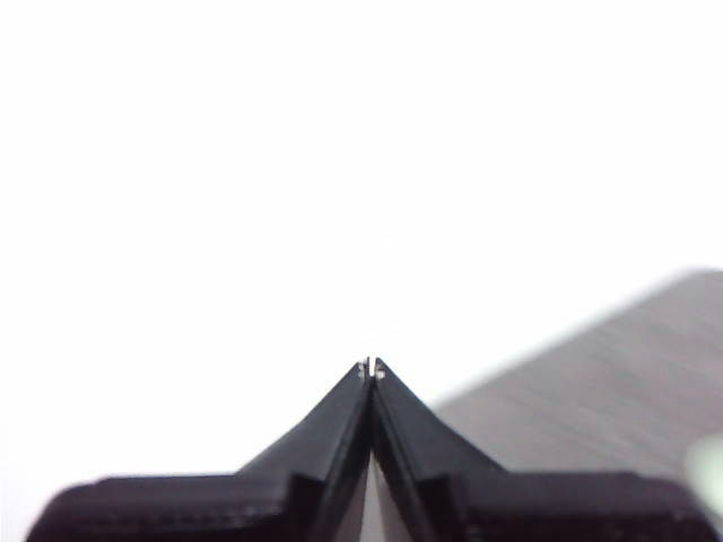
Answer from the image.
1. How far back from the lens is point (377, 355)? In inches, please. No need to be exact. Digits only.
35
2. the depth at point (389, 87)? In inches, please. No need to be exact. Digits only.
32
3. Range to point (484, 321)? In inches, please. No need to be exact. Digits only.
38
